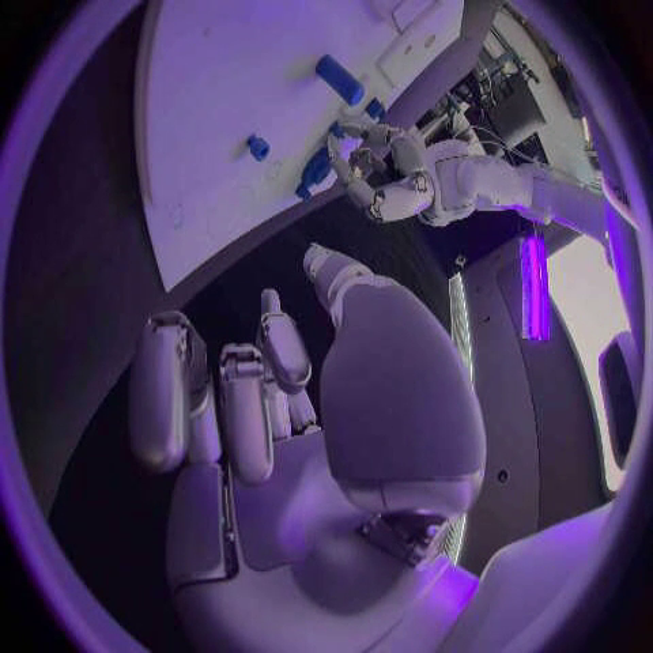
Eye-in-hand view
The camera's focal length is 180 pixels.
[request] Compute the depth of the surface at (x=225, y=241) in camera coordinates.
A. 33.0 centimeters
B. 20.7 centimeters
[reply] B.
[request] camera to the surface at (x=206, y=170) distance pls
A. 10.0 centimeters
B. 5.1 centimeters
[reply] A.
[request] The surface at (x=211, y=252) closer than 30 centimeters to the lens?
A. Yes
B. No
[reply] A.
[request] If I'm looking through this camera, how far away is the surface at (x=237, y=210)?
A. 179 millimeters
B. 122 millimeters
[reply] A.
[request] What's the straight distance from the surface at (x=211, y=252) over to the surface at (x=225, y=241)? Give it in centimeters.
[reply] 2.2 centimeters
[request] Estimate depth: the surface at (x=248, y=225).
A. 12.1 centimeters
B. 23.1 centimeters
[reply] B.
